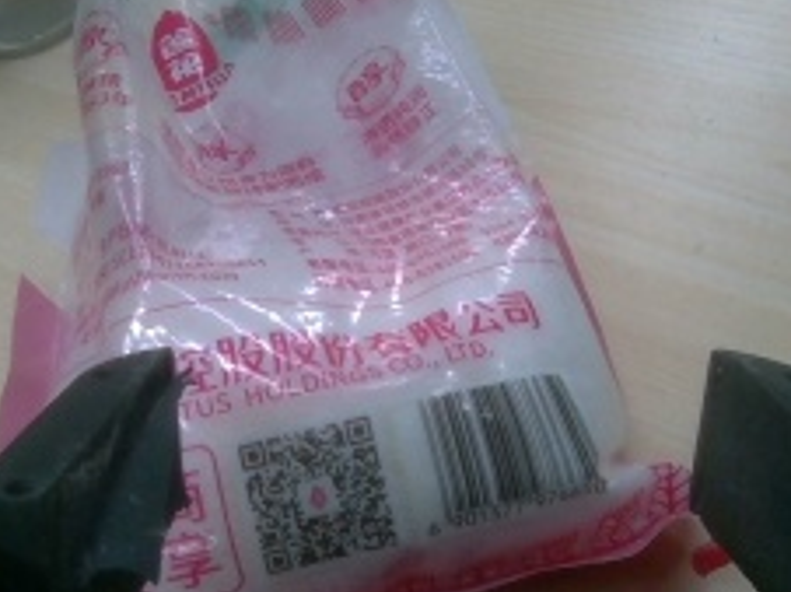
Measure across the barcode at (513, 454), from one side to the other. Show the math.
Real span: about 1.9 cm
Opposite edges: (497, 385), (525, 501)
Span in pixels = sqrt((525 - 497)^2 + (501 - 385)^2) = 119 px
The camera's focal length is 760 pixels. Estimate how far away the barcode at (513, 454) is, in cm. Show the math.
Distance from the camera = focal length * real span / span in pixels = 760 * 1.9 / 119 = 12.1 cm
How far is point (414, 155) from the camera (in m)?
0.175
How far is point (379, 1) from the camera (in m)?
0.199
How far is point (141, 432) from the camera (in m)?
0.083
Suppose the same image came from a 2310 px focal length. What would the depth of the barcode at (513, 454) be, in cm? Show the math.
Distance from the camera = focal length * real span / span in pixels = 2310 * 1.9 / 119 = 36.9 cm
